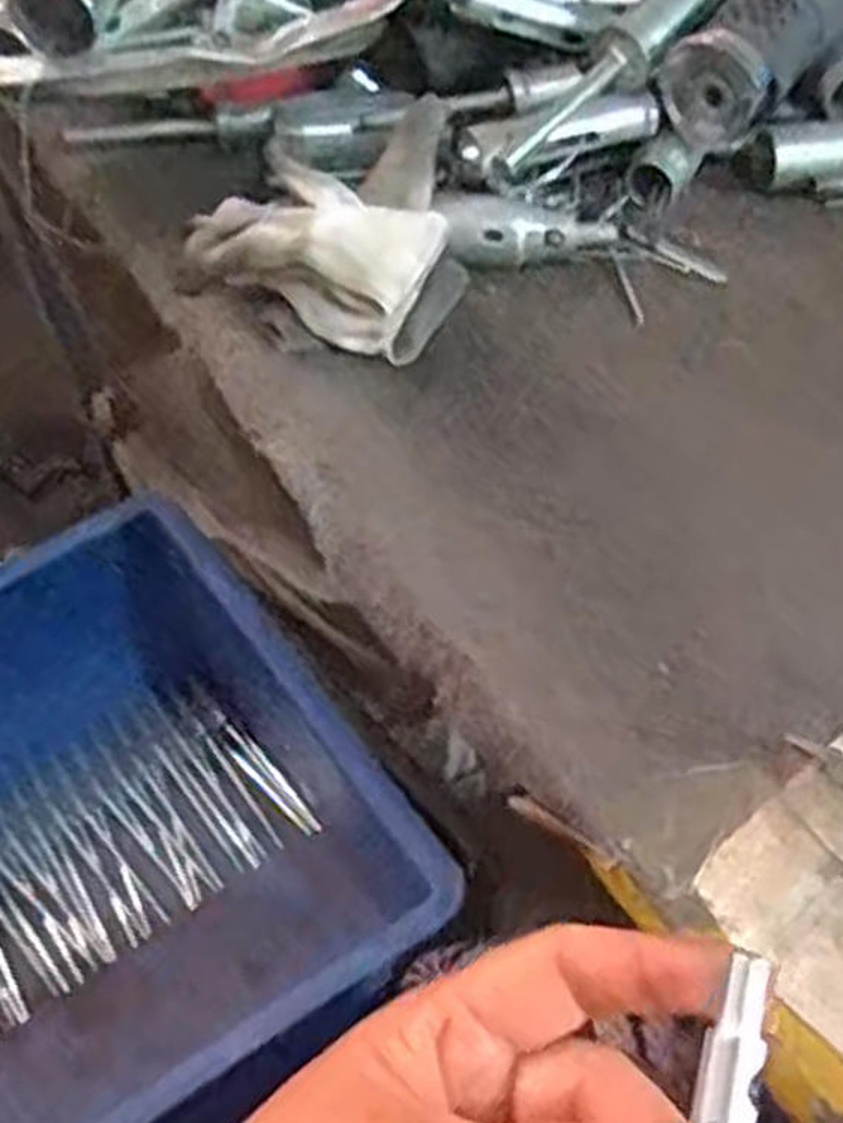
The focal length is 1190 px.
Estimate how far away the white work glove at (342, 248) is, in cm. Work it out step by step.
Edges: (184, 270), (467, 271)
Actual size ~ 10.1 cm
Size in the image = sqrt((467 - 184)**2 + (271 - 270)**2) = 283 px
Distance from the camera = focal length * actual size / size in the image = 1190 * 10.1 / 283 = 42.5 cm
